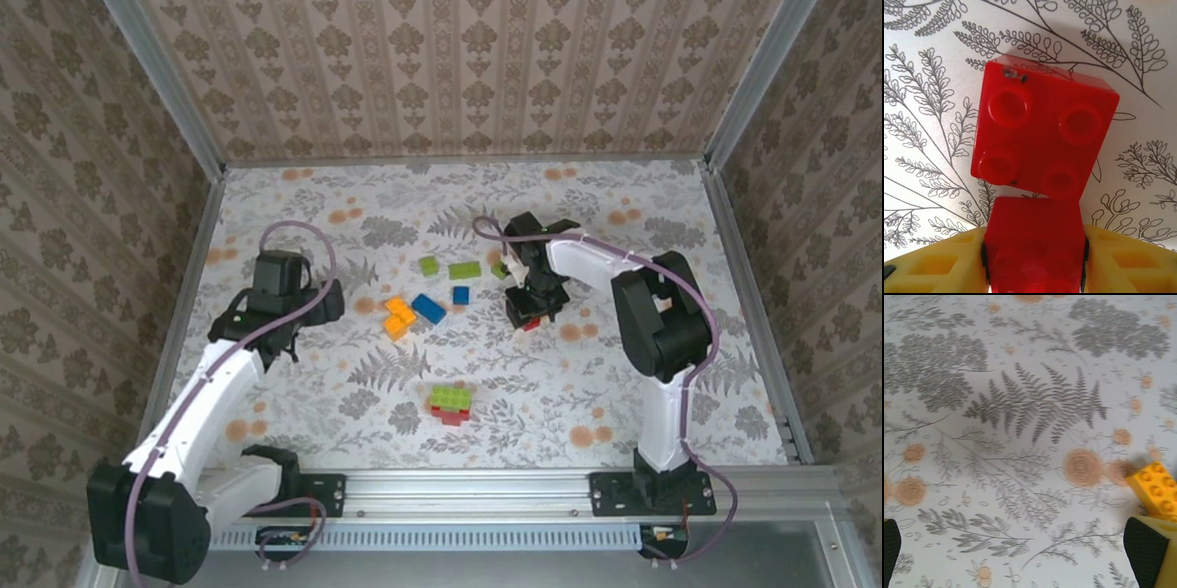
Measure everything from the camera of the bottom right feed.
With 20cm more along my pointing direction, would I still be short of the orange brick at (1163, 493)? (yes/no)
No.

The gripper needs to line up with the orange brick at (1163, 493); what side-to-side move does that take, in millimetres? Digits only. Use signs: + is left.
-144

